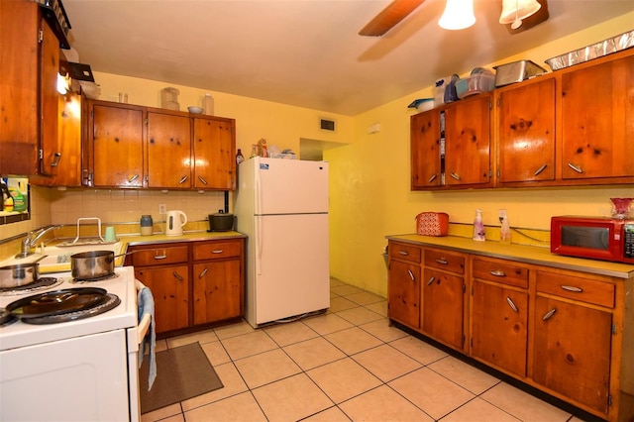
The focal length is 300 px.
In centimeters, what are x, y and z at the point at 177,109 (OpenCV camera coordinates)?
(-141, -103, 306)

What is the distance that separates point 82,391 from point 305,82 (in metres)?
2.97

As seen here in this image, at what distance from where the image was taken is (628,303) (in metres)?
1.60

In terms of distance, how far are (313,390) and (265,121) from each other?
297cm

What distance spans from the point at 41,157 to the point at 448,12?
201 cm

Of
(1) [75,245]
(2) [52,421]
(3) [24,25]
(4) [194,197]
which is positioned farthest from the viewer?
(4) [194,197]

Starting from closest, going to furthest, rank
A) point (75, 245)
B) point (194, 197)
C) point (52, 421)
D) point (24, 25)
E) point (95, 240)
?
point (52, 421)
point (24, 25)
point (75, 245)
point (95, 240)
point (194, 197)

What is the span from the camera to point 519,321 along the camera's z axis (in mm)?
1994

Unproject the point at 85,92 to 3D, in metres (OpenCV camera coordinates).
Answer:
(-1.95, -1.00, 2.54)

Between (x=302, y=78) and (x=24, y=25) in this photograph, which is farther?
(x=302, y=78)

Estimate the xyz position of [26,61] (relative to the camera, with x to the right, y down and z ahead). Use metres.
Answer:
(-1.21, -0.62, 1.26)

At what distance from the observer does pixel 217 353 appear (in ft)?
8.32

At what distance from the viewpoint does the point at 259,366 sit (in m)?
2.34

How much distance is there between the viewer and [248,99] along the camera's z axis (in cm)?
364

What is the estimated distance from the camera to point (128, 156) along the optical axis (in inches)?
110

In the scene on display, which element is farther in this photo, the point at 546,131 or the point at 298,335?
the point at 298,335

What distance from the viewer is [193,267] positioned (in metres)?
2.88

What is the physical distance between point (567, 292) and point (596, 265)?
22cm

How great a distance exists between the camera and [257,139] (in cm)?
374

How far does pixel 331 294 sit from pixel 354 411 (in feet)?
7.38

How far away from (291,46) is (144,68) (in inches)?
58.3

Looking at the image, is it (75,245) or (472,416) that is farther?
(75,245)

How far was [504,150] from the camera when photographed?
2344 mm
